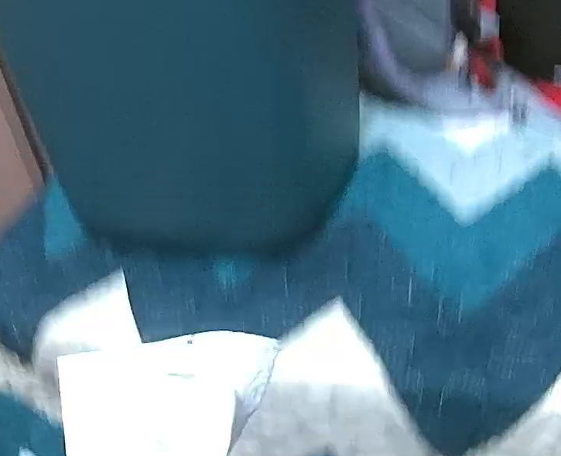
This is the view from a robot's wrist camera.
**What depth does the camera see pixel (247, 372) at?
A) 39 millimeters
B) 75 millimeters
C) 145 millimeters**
C

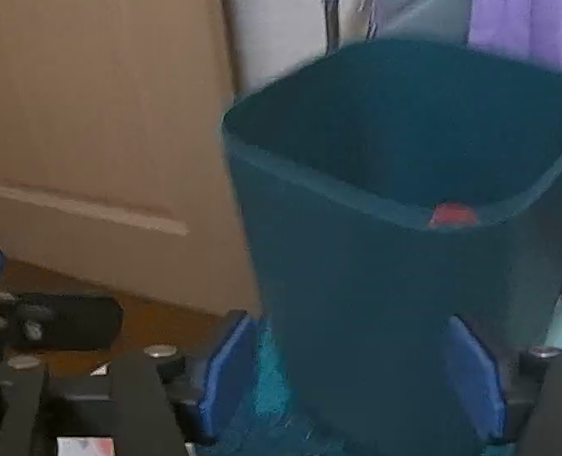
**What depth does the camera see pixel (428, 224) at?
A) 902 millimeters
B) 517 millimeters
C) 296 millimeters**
C

